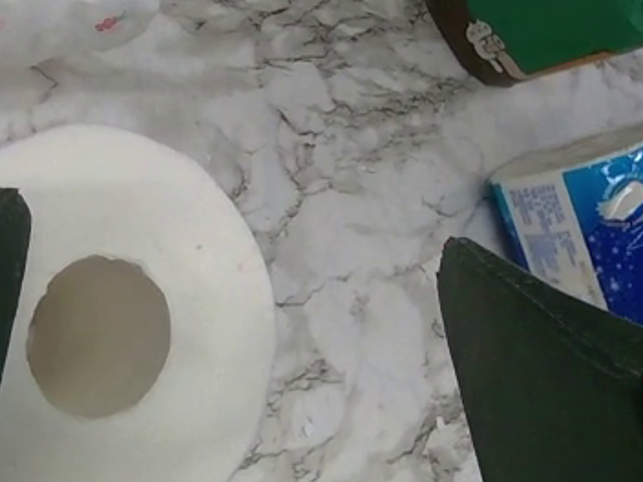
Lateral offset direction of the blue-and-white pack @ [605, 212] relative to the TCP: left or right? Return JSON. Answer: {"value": "right"}
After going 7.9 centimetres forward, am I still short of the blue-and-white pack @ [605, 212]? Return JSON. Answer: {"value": true}
